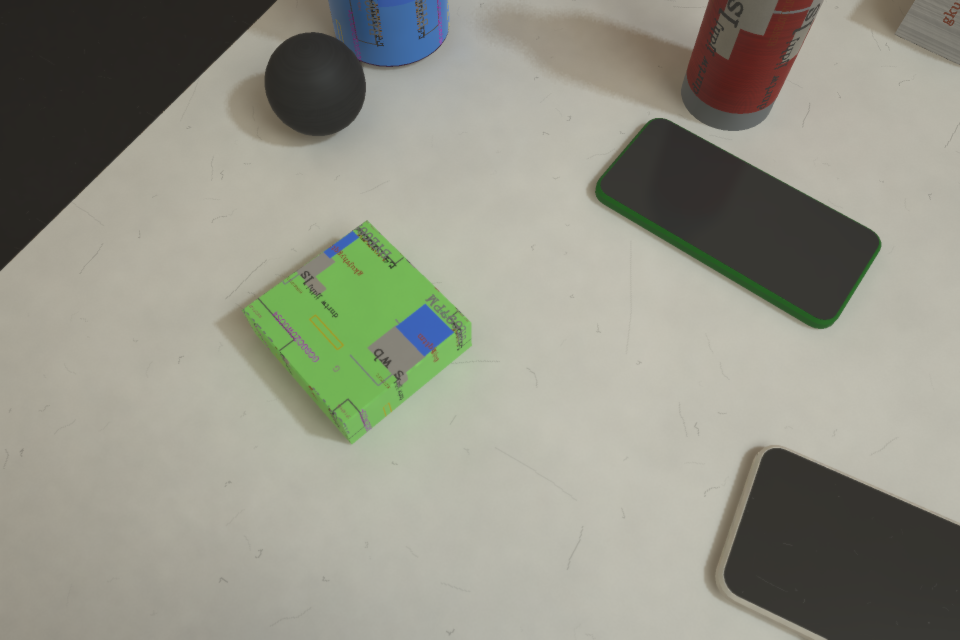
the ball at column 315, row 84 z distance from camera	41.6 centimeters.
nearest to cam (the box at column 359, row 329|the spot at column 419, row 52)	The box at column 359, row 329.
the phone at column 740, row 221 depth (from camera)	42.4 centimeters.
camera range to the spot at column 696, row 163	44.2 centimeters.
